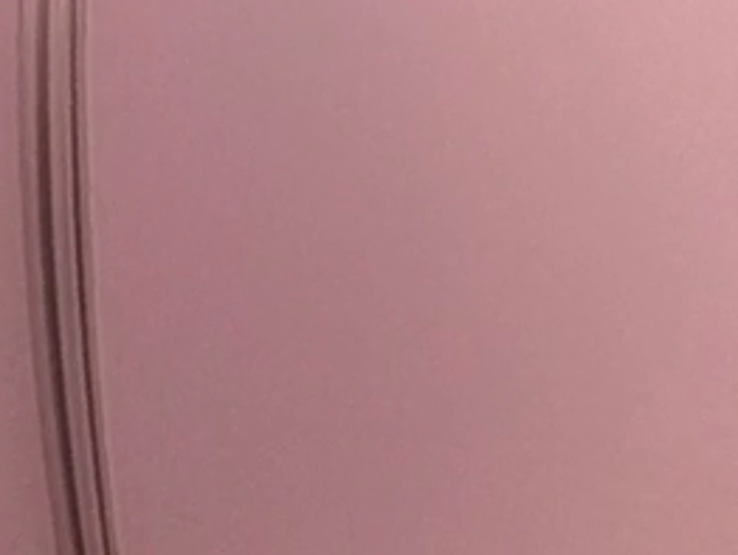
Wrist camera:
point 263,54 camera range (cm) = 55.0
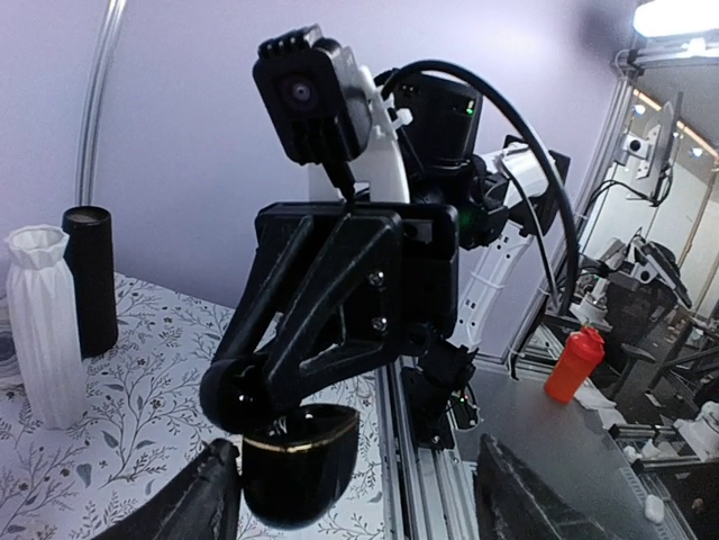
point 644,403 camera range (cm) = 226.3
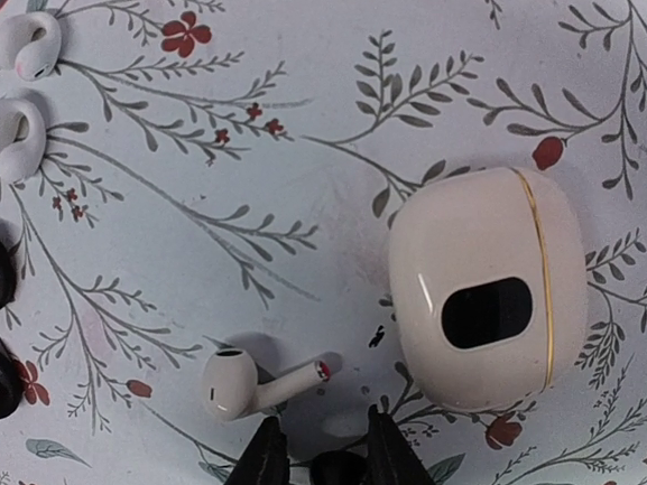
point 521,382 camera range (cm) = 6.9
